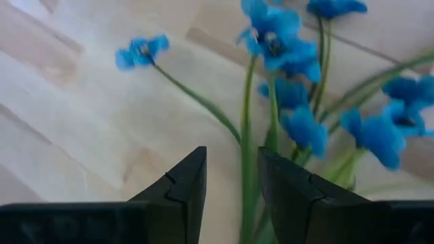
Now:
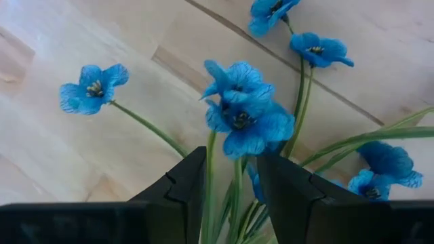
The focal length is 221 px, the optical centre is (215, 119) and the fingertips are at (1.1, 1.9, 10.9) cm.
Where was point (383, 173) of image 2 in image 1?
[414, 102]
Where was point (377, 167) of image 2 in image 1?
[406, 96]
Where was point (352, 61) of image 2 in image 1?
[365, 4]
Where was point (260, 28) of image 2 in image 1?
out of view
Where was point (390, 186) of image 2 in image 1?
[424, 113]
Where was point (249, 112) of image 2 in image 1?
[283, 37]
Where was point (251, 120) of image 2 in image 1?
[285, 48]
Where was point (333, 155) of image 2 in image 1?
[360, 95]
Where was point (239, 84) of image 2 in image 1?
[271, 20]
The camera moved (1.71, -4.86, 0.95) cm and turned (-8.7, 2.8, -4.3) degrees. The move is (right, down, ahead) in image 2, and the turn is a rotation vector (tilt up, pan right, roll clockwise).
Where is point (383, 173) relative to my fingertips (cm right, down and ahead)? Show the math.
In image 1: (414, 102)
Lens distortion: small
With the camera's turn undone = (414, 102) rotated by (8.7, -2.8, 4.3) degrees = (400, 83)
Disparity in y = 83 − 173 = -90 px
Pixels from centre = 83 − 119 = -36 px
Depth = (focal length × move down − pixels from centre × move ahead) ÷ disparity = (221 × (-4.86) − (-36) × 0.95) ÷ (-90) = (-1074.06 − (-34.2)) ÷ (-90) = -1039.86 ÷ (-90) = 11.6 cm
Right of the camera = (x − centre x) × depth ÷ focal length = (383 − 215) × 11.6 ÷ 221 = 8.8 cm
Down from the camera = (y − centre y) × depth ÷ focal length = (173 − 119) × 11.6 ÷ 221 = 2.8 cm
From the fingertips = (right, down, depth) − fingertips = (8.8, 2.8, 11.6) − (1.1, 1.9, 10.9) = (7.7, 0.9, 0.7) cm
Between the fingers? no
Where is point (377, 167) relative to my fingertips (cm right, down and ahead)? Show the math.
In image 1: (406, 96)
Lens distortion: small
With the camera's turn undone = (406, 96) rotated by (8.7, -2.8, 4.3) degrees = (394, 77)
Disparity in y = 77 − 167 = -90 px
Pixels from centre = 77 − 119 = -42 px
Depth = (focal length × move down − pixels from centre × move ahead) ÷ disparity = (221 × (-4.86) − (-42) × 0.95) ÷ (-90) = (-1074.06 − (-39.9)) ÷ (-90) = -1034.16 ÷ (-90) = 11.5 cm
Right of the camera = (x − centre x) × depth ÷ focal length = (377 − 215) × 11.5 ÷ 221 = 8.4 cm
Down from the camera = (y − centre y) × depth ÷ focal length = (167 − 119) × 11.5 ÷ 221 = 2.5 cm
From the fingertips = (right, down, depth) − fingertips = (8.4, 2.5, 11.5) − (1.1, 1.9, 10.9) = (7.3, 0.6, 0.6) cm
Between the fingers? no
